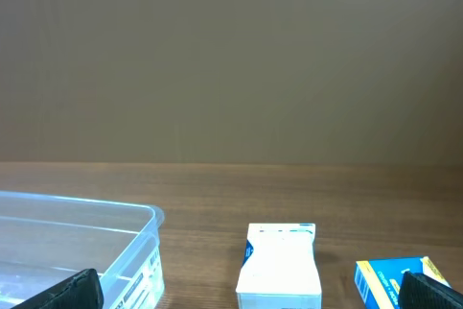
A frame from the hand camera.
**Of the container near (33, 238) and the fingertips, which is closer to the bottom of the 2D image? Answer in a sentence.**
The fingertips are closer to the bottom edge than the container near (33, 238).

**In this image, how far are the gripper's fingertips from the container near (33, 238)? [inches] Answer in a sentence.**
The distance separating the container near (33, 238) from the fingertips is 14.9 in.

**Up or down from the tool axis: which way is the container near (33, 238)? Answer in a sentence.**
In the end effector's frame, the vertical direction toward the container near (33, 238) is down.

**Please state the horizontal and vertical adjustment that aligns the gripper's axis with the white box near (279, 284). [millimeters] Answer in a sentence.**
Aligning the claw with the white box near (279, 284) in the gripper's own frame takes 18 mm right and 147 mm down.

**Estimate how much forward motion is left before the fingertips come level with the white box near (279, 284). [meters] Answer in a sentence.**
Depth-wise, along the approach, the white box near (279, 284) lies in front of the fingers by 0.150 m.

